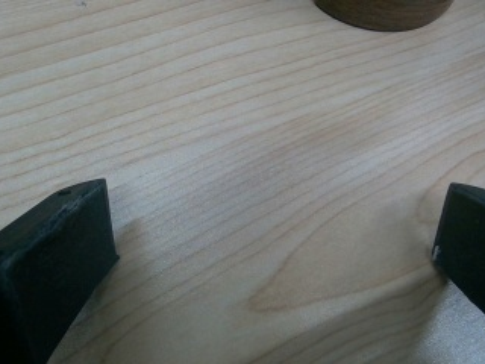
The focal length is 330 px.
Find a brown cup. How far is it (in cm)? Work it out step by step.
Location: (384, 15)
Edge pixels: (331, 15), (440, 15)
Apparent size = 440 - 331 = 109 px
Physical size ≈ 4.4 cm
Depth = focal length * physical size / apparent size = 330 * 4.4 / 109 = 13.3 cm
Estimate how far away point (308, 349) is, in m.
0.084
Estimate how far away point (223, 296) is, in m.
0.090
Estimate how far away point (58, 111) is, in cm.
11.5
